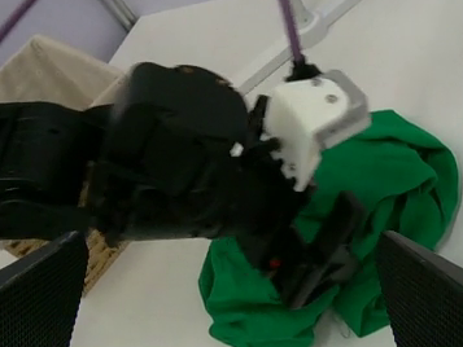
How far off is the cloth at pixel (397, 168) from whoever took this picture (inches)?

17.7 in.

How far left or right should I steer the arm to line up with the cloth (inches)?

Right by 5.8 in.

